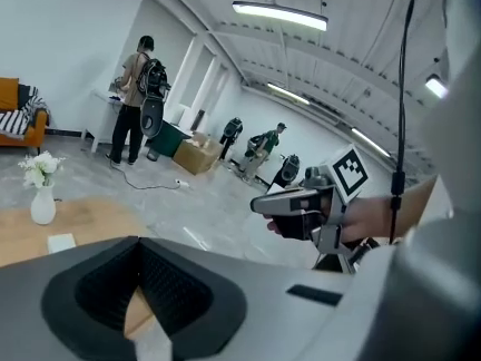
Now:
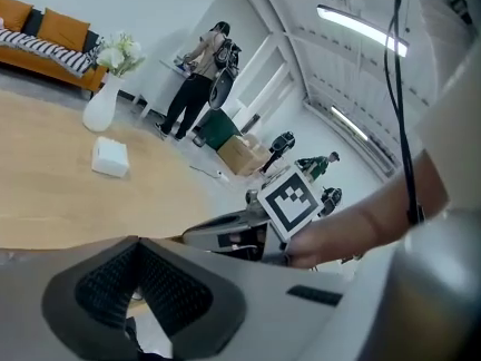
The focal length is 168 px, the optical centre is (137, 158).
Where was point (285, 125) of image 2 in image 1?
[230, 111]
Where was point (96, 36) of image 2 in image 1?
[27, 87]
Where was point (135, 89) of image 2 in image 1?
[80, 126]
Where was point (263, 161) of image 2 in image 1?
[216, 153]
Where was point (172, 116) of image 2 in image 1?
[117, 145]
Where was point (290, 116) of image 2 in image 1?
[232, 101]
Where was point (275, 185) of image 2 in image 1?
moved
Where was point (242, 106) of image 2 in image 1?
[185, 108]
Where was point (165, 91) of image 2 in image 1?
[106, 123]
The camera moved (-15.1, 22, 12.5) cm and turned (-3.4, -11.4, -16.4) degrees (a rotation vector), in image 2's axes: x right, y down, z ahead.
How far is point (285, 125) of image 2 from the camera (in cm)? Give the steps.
Match in image 1: (230, 111)
Lens distortion: too large to triangulate
Depth ≈ 415.8 cm
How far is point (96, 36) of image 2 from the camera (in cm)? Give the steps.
Match in image 1: (27, 87)
Lens distortion: too large to triangulate
Depth ≈ 167.6 cm
